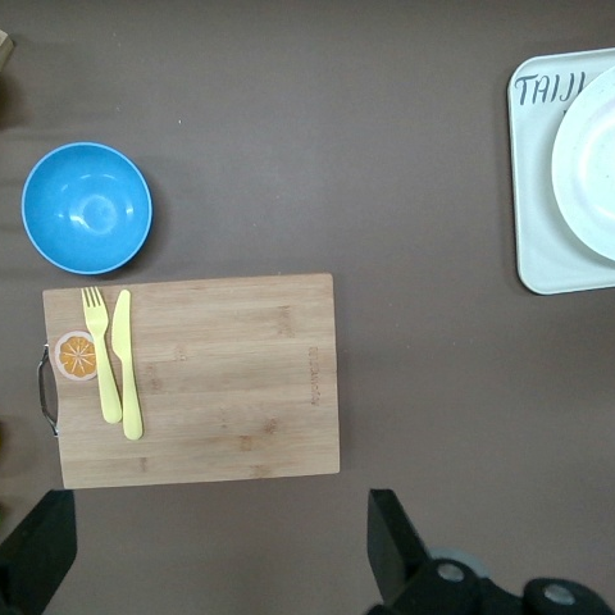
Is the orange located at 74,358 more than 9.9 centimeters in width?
no

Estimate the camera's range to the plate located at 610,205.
around 57.0 centimeters

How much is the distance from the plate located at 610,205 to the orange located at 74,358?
around 64.3 centimeters

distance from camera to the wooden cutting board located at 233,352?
around 57.0 centimeters

